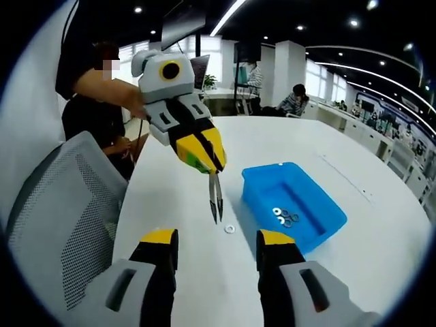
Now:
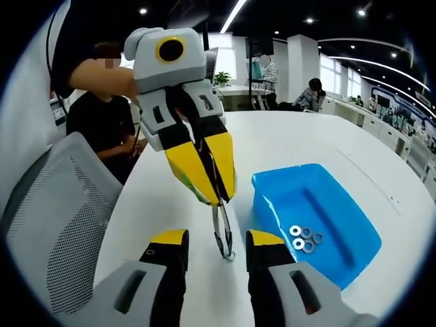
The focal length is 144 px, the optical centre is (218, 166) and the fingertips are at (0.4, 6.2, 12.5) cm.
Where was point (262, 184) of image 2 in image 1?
[250, 177]
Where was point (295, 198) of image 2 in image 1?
[276, 189]
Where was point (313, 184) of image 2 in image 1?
[290, 179]
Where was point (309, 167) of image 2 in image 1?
[287, 165]
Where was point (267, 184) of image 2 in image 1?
[253, 177]
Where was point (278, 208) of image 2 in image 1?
[263, 195]
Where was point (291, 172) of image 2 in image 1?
[273, 169]
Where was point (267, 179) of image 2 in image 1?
[253, 173]
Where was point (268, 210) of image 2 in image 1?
[255, 196]
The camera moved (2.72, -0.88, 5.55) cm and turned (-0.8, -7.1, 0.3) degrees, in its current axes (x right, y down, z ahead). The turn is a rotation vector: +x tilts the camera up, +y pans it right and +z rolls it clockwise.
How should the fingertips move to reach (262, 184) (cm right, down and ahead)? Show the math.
In image 1: (250, 177)
Lens distortion: small
Without the rotation = (250, 177) rotated by (0.8, 7.1, -0.3) degrees = (269, 175)
Shift in y = 175 − 184 = -9 px, too small to triangulate
Depth by eye ≈ 18.0 cm
Right of the camera ≈ 5.7 cm
Down from the camera ≈ 2.4 cm
Offset = (right, down, depth) − fingertips = (5.7, 2.4, 18.0) − (0.4, 6.2, 12.5) = (5.3, -3.8, 5.5) cm
Would the fingertips close on that exact spot? no
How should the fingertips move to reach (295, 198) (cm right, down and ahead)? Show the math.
In image 1: (276, 189)
Lens distortion: too large to triangulate
Depth by eye ≈ 20.0 cm
Right of the camera ≈ 12.0 cm
Down from the camera ≈ 5.0 cm
Offset = (right, down, depth) − fingertips = (12.0, 5.0, 20.0) − (0.4, 6.2, 12.5) = (11.6, -1.2, 7.5) cm
Would the fingertips close on that exact spot? no
